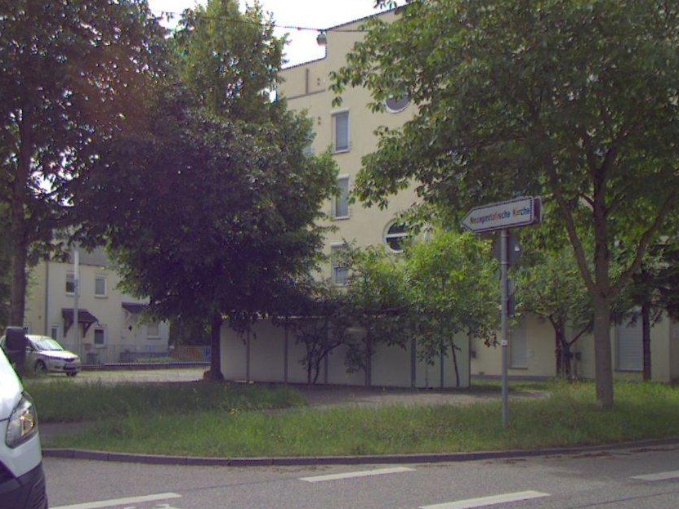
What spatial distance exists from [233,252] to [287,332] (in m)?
3.76

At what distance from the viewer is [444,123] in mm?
11188

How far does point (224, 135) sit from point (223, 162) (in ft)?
5.09

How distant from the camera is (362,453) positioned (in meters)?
9.62

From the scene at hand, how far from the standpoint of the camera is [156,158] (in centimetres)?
1468

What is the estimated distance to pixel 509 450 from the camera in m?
10.4

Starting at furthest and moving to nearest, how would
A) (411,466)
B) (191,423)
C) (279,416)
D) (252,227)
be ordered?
(252,227)
(279,416)
(191,423)
(411,466)

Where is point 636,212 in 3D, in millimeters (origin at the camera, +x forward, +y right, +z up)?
(17345, 5703, 766)

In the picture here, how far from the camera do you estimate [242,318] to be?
81.0 ft

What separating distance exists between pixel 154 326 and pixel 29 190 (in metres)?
34.8

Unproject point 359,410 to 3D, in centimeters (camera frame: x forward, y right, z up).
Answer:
(1197, 27, -220)

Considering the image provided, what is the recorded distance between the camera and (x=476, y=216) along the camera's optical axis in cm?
1237

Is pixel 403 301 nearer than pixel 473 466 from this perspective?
No

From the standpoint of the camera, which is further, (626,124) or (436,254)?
(436,254)

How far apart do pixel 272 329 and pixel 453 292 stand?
6.05 meters

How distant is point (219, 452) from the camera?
922 centimetres

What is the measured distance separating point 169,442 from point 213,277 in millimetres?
13060

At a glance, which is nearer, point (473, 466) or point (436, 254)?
point (473, 466)

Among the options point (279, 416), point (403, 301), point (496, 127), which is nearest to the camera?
point (279, 416)

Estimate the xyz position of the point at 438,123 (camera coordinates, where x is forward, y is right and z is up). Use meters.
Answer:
(11.18, 1.24, 1.64)

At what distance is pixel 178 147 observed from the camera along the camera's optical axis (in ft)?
50.0

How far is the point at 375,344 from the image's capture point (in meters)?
23.2

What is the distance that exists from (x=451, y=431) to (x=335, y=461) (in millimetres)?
2027
